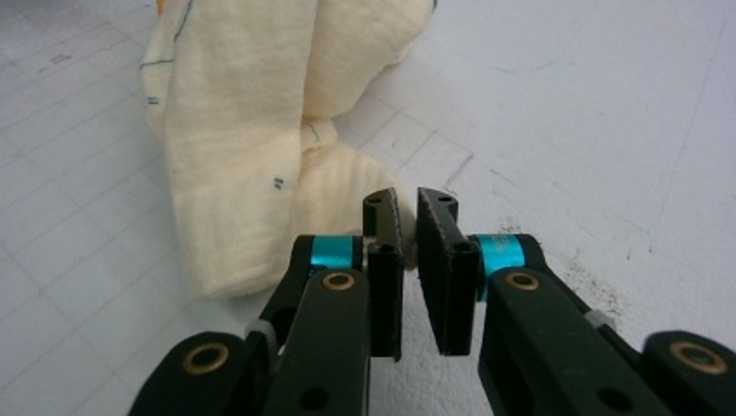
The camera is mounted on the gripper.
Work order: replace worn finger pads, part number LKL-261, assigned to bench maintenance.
(1) Tell me how far into the scene the cream cloth near (252, 146) sits, measured from the camera.
Solution: 0.098 m.
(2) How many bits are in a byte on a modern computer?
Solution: Eight bits
(3) Could you check if the point at (256, 156) is closer to the camera than 0.04 m? (yes/no)
Solution: No.
(4) camera to the white gridded mat near (610, 104) distance pls
Solution: 0.188 m.
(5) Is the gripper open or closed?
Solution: The gripper is nearly closed, with a narrow gap between its jaws.
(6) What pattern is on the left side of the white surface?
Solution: A grid of thin lines
(7) Can you tell if the point at (389, 94) is more than 0.09 m away from the camera? (yes/no)
Solution: Yes.
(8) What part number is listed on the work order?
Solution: LKL-261
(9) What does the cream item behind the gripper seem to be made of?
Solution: Soft woven fabric
